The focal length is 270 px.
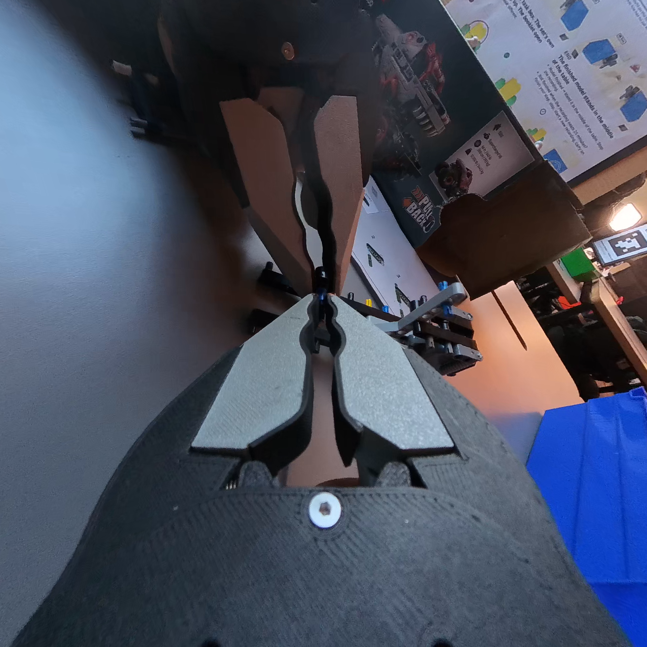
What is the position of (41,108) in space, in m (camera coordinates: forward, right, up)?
(0.140, -0.145, 0.110)

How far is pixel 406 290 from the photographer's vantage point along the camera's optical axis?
28.5 centimetres

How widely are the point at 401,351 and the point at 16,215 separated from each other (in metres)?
0.170

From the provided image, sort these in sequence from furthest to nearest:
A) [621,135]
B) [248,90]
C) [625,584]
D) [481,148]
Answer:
[621,135] > [481,148] > [625,584] > [248,90]

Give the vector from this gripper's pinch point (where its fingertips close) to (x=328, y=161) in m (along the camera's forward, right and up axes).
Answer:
(-0.018, 0.003, 0.066)

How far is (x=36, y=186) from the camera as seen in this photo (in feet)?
0.409

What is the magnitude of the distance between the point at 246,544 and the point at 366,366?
5.6 centimetres

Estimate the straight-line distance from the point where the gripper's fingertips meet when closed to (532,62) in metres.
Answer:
0.452

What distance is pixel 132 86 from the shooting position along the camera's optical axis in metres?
0.166

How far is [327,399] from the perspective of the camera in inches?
6.88

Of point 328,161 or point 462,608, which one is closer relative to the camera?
point 462,608

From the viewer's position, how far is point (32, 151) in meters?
0.130

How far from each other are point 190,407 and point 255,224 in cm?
9.3

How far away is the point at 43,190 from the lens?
0.126 m

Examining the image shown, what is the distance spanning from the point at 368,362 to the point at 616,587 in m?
0.203

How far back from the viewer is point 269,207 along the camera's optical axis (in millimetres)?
130

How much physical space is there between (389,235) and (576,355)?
83.82 inches

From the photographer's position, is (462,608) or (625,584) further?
(625,584)

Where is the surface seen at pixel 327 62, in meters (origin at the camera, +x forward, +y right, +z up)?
(0.120, 0.002, 0.116)

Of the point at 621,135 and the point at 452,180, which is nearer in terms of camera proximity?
the point at 452,180

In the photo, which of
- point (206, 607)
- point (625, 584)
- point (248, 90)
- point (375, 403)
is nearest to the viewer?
point (206, 607)

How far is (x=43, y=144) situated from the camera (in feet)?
0.440

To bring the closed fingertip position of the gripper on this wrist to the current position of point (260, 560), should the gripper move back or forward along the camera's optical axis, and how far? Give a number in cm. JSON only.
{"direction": "back", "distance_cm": 10.9}

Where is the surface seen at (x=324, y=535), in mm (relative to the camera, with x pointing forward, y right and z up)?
(47, 0, -36)

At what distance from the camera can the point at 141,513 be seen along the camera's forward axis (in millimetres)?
52

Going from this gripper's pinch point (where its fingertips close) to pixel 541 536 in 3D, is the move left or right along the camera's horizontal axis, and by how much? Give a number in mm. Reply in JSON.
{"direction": "right", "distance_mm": 41}

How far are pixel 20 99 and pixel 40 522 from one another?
191 mm
